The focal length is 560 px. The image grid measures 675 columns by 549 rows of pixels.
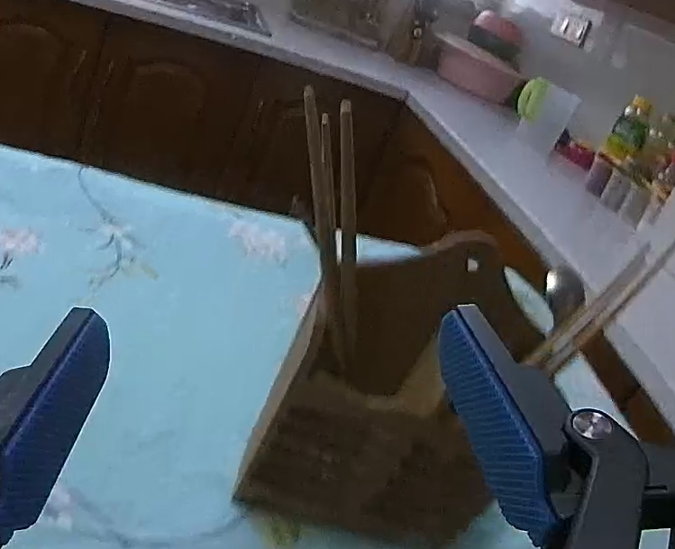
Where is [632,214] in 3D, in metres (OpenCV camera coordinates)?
(0.603, -0.095, 1.019)

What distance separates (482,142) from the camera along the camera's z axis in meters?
1.101

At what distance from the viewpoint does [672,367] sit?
22.27 inches

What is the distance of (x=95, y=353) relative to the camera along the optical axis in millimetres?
106

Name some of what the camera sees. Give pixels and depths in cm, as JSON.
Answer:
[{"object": "metal spoon", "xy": [563, 290], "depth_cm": 32.0}, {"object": "brown slatted wooden utensil holder", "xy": [369, 415], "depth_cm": 26.6}]

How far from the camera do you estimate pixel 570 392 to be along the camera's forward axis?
549 mm

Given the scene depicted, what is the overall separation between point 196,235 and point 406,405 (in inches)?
12.58

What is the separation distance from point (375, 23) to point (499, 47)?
40.4 centimetres

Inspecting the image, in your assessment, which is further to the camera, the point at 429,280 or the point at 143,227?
the point at 143,227

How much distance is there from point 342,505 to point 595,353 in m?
0.459

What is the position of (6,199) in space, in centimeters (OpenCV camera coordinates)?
(-29.2, -5.7, 43.0)

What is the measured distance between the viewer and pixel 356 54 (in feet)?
4.621

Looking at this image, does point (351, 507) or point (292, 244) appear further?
point (292, 244)

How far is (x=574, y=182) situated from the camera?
3.778ft

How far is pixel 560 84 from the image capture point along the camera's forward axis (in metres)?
1.538

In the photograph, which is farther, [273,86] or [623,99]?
[623,99]

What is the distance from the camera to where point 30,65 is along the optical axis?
103.4 cm

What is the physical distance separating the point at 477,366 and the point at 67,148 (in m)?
1.287
